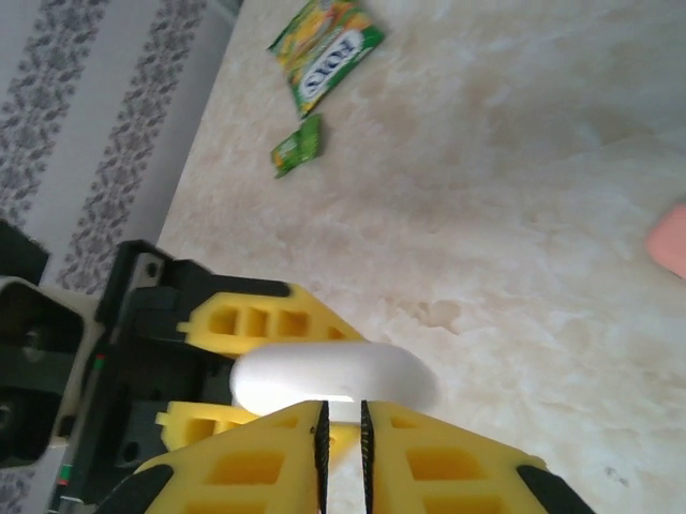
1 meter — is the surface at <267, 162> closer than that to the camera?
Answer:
yes
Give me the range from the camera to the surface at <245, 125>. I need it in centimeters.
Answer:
about 61.8 centimeters
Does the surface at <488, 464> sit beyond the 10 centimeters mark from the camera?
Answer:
no
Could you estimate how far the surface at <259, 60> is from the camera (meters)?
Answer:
about 0.638 meters
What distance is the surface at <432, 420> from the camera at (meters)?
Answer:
about 0.079 meters
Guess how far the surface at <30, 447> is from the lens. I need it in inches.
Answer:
about 4.5 inches
